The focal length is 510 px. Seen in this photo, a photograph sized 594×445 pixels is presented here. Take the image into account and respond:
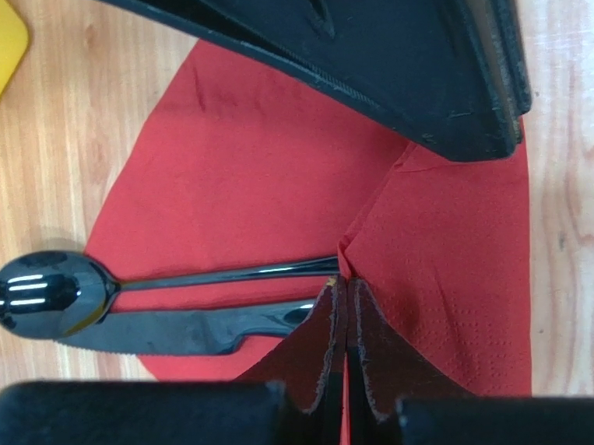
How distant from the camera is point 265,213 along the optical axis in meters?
0.187

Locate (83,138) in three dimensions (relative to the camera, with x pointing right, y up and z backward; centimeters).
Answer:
(-8.9, 3.6, -22.4)

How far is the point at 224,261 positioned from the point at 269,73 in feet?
0.236

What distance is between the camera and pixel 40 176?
240mm

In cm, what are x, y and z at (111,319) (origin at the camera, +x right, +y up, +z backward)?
(-7.8, -4.1, -22.4)

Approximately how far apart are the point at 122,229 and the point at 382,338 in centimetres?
15.2

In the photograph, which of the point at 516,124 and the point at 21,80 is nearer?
the point at 516,124

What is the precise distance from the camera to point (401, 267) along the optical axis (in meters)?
0.162

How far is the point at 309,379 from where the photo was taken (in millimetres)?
78

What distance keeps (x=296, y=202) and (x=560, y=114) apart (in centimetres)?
9.0

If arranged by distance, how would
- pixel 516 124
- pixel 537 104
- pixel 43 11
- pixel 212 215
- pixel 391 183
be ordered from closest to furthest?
pixel 516 124
pixel 537 104
pixel 391 183
pixel 212 215
pixel 43 11

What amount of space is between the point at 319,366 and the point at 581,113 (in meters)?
0.105

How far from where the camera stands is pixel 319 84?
88 millimetres

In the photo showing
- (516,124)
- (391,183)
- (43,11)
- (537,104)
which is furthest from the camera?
(43,11)

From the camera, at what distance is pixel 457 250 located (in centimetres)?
15.2

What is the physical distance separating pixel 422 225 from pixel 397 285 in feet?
0.072

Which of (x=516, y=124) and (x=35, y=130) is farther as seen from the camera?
(x=35, y=130)

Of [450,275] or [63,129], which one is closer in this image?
[450,275]

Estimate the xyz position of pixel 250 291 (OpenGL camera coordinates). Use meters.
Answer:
(-0.017, -0.026, -0.193)

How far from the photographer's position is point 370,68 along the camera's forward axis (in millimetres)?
82

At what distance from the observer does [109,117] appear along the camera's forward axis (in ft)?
0.707

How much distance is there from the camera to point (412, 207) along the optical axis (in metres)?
0.157
